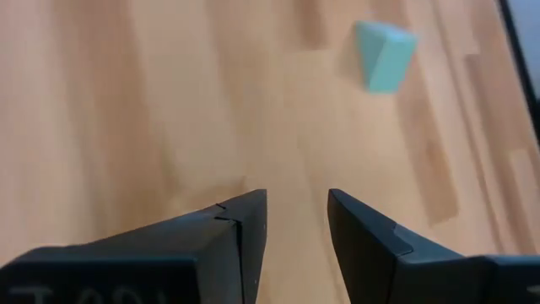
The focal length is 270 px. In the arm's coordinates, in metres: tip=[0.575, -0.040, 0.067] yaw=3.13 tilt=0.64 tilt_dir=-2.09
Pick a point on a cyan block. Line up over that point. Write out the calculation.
Cyan block: pixel (384, 56)
Going straight down, the gripper lands at: (254, 205)
Gap right in the picture ≈ 0.091 m
Gap up in the picture ≈ 0.107 m
Picture right, in the arm's axes = (cos(yaw), sin(yaw)) = (cos(3.13), sin(3.13)) = (-1.000, 0.012)
Picture up, in the arm's axes = (-sin(yaw), cos(yaw)) = (-0.012, -1.000)
Move = gap right × picture right + gap up × picture up = 0.091 × (-1.000, 0.012) + 0.107 × (-0.012, -1.000) = (-0.092, -0.106) m
New position = tip + move = (0.575, -0.040) + (-0.092, -0.106) = (0.483, -0.146) m
Distance to move = √((-0.092)² + (-0.106)²) = 0.140 m
Already lined up (within 0.02 m)? 0.140 ≥ 0.02, so no
